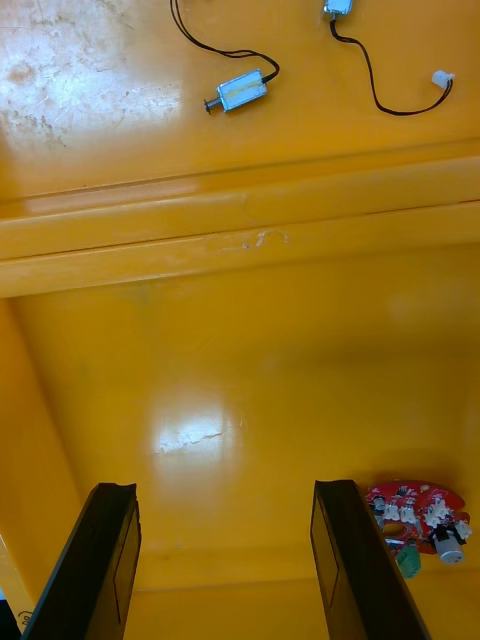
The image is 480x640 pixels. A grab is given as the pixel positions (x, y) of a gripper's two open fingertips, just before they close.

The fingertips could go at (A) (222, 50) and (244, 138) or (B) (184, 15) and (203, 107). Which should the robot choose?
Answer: A

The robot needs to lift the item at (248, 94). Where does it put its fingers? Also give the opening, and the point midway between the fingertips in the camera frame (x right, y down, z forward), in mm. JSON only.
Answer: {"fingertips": [[217, 63], [252, 128]], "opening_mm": 33, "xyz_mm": [2, -101, 184]}

